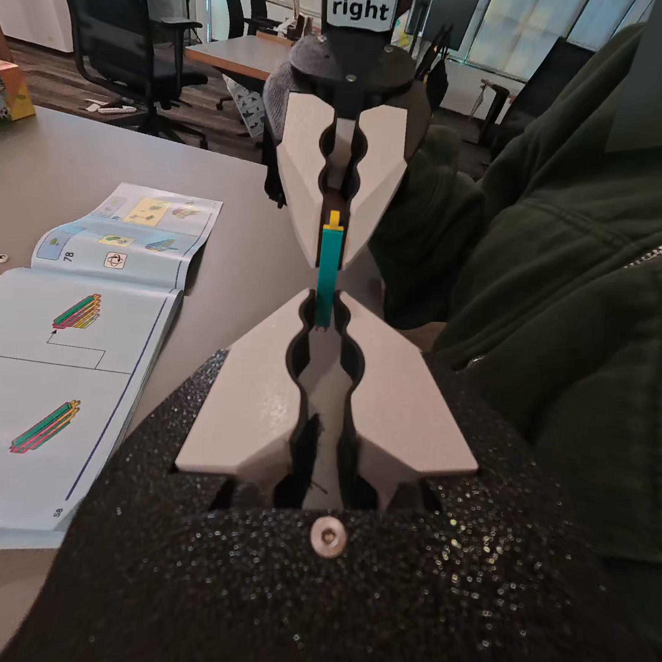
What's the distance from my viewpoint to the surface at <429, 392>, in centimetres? I'd say 8.2 centimetres.
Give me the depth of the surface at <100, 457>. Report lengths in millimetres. 178 millimetres from the camera.
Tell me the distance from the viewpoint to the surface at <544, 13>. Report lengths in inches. Estimated at 176.7 inches.
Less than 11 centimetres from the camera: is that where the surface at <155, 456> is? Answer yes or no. yes
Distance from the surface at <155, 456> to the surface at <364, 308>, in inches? 3.2 inches or so.
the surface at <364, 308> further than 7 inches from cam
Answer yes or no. no
